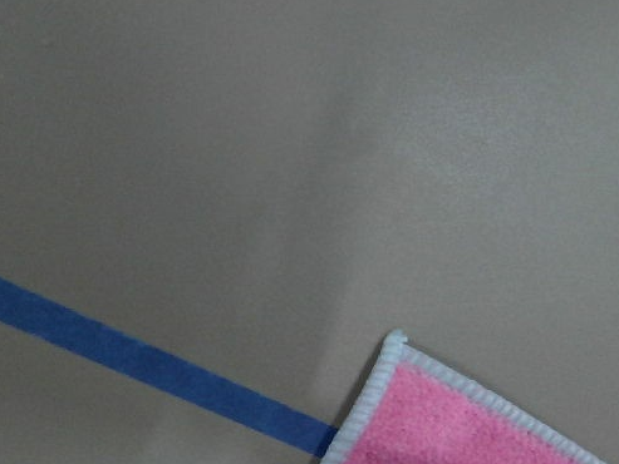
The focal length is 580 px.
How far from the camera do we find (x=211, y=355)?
17.2cm

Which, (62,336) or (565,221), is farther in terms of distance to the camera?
(565,221)

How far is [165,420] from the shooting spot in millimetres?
166

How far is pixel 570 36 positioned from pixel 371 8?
81 millimetres

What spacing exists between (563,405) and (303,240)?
115 mm

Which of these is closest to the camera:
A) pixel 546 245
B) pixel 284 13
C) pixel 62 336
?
pixel 62 336

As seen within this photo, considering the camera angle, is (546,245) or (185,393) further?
(546,245)

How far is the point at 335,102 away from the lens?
0.615 ft

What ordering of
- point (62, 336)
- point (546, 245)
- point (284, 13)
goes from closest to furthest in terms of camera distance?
1. point (62, 336)
2. point (284, 13)
3. point (546, 245)

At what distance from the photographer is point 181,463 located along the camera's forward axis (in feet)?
0.548

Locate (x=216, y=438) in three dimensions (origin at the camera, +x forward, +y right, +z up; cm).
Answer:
(17.0, -2.7, -6.1)

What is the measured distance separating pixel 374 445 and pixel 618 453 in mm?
103

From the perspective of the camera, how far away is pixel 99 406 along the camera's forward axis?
161mm

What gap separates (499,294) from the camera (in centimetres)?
20.3

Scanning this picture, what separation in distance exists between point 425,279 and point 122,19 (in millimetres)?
123

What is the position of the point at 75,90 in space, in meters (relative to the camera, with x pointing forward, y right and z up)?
(0.164, -0.065, 0.039)

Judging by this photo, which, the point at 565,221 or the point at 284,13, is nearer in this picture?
the point at 284,13

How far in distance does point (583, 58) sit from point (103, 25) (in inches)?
6.65

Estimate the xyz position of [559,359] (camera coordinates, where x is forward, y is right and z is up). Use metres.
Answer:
(0.209, 0.091, -0.046)

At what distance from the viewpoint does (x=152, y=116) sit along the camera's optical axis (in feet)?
0.557

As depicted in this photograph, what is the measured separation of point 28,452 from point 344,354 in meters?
0.093

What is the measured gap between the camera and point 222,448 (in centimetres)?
17.1

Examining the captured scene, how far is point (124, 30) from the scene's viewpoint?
0.168 metres
